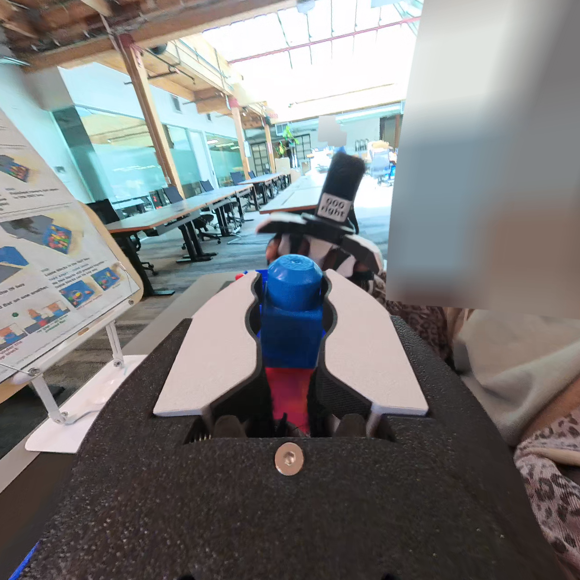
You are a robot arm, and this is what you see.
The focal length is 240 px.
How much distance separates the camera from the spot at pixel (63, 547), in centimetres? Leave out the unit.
4.2
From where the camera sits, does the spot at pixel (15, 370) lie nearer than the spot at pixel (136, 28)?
Yes.
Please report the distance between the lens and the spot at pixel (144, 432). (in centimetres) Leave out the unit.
5.8
